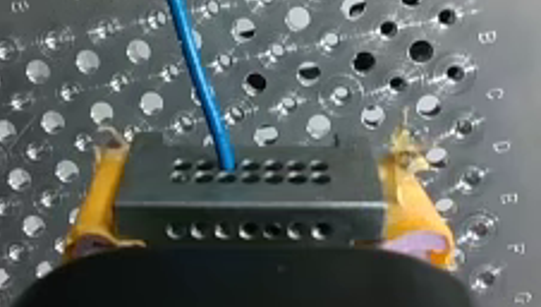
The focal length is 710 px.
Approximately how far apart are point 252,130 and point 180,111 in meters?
0.028

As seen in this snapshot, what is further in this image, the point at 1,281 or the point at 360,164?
the point at 1,281

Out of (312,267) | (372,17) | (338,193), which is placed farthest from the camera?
(372,17)

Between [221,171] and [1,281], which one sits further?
[1,281]

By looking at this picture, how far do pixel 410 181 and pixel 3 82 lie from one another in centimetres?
19.5

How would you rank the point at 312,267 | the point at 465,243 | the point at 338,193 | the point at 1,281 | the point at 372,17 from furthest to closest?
the point at 1,281 → the point at 465,243 → the point at 372,17 → the point at 338,193 → the point at 312,267

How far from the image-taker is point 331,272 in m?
0.085

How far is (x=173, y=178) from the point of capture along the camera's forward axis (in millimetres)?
120

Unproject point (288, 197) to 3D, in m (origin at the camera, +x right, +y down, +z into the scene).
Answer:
(0.003, 0.007, 0.114)

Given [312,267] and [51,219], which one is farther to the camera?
[51,219]

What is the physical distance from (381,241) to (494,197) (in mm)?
165

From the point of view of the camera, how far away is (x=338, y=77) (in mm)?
260

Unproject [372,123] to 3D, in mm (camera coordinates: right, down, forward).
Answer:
(38, -11, 267)

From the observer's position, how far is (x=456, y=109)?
0.850ft

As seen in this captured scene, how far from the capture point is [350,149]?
126 mm

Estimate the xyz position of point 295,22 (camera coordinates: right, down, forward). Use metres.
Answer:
(0.009, -0.047, 0.255)

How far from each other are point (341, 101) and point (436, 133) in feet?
0.119

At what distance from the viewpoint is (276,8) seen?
0.834 feet

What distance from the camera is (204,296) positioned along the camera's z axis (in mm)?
81

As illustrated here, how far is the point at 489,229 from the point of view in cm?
27.1

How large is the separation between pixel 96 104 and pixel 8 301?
95 millimetres

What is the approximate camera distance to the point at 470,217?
271mm

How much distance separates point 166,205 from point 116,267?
2.8 centimetres
